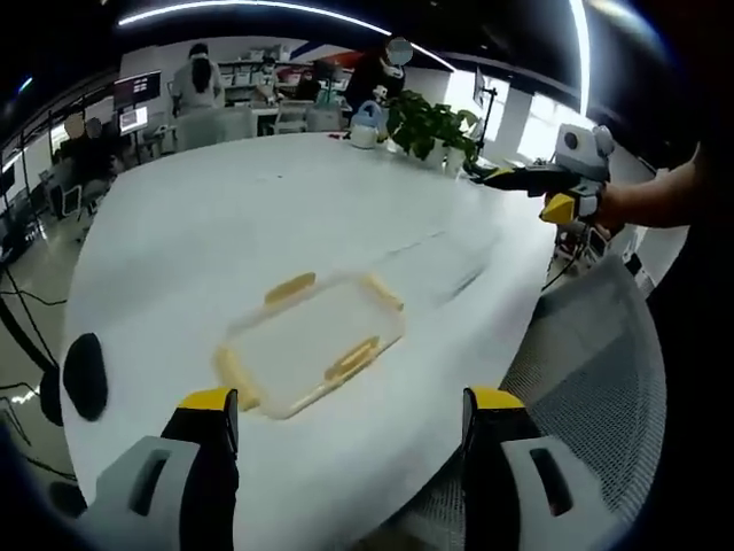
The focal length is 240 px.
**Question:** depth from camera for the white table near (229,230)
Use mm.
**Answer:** Roughly 346 millimetres.

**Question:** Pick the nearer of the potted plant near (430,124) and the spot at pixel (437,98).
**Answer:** Going with the potted plant near (430,124).

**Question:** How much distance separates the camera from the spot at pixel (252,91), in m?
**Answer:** Around 3.044 metres.

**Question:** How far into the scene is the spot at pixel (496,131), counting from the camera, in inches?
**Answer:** Roughly 162.3 inches from the viewpoint.

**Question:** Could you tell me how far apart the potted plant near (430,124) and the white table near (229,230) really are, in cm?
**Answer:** I get 71.3 centimetres.

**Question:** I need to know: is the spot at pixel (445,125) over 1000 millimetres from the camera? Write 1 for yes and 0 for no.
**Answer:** 0

